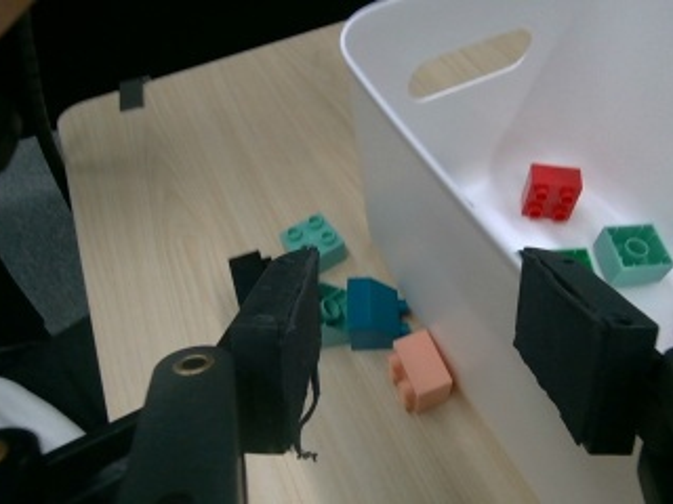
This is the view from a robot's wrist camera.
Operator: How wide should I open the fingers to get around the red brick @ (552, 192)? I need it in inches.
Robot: 1.3 inches
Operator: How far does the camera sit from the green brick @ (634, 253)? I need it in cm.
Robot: 27.7 centimetres
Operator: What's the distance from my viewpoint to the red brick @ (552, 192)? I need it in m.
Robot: 0.290 metres
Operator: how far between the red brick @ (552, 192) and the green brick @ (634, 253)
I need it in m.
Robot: 0.061 metres
